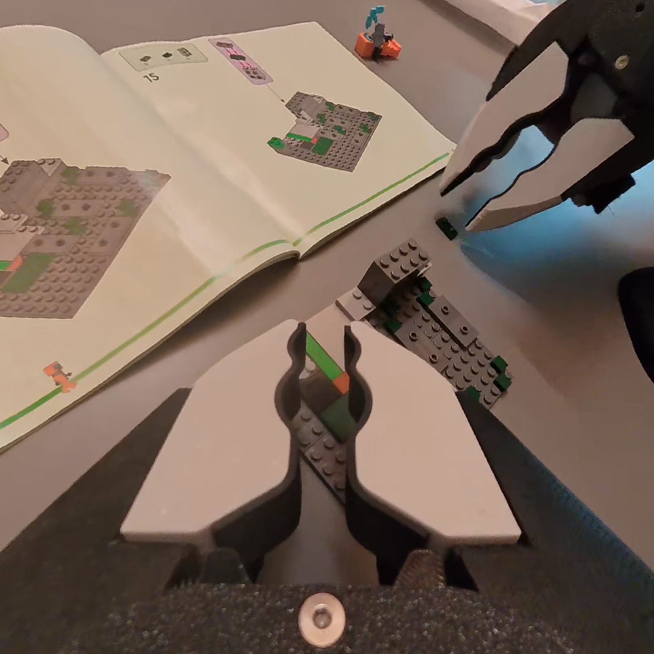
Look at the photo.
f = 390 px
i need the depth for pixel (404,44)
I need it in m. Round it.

approximately 0.40 meters

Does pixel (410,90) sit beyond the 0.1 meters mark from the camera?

yes

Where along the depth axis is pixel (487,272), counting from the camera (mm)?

approximately 269 millimeters

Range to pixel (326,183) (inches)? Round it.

approximately 10 inches

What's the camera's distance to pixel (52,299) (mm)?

approximately 163 millimeters

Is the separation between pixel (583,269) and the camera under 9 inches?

no

